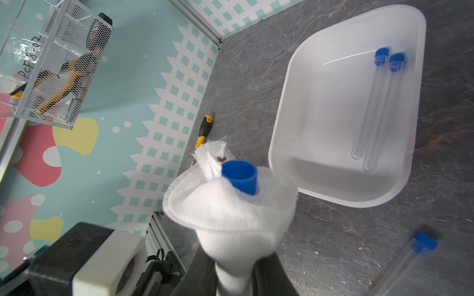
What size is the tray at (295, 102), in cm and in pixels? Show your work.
Actual size ≈ 24.7 cm
Opposite edges: (333, 202), (362, 14)
Size in the image = √((362 − 333)² + (202 − 14)²) = 190 px
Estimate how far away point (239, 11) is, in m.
0.574
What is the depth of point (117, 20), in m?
0.512
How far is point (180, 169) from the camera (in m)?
0.619
